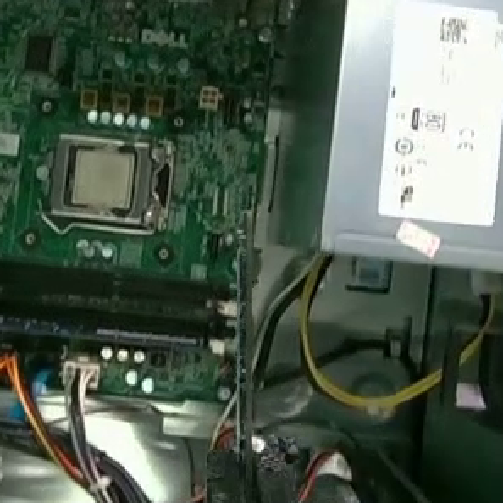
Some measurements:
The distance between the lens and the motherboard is 14.7 in.
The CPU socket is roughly 2.6 in across.
